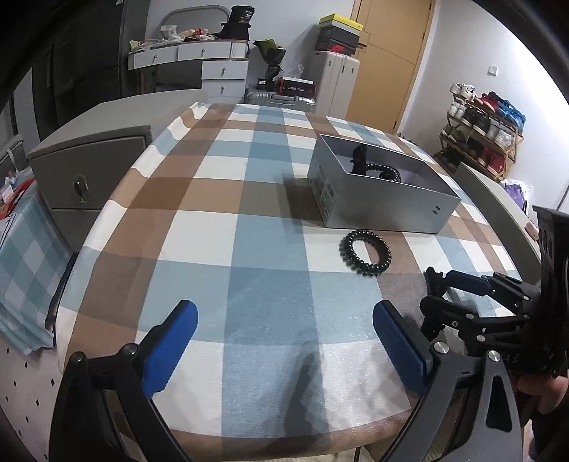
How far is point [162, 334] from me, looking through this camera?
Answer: 75 millimeters.
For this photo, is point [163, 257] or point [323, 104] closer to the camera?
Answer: Point [163, 257].
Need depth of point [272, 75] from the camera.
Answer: 1459 millimeters.
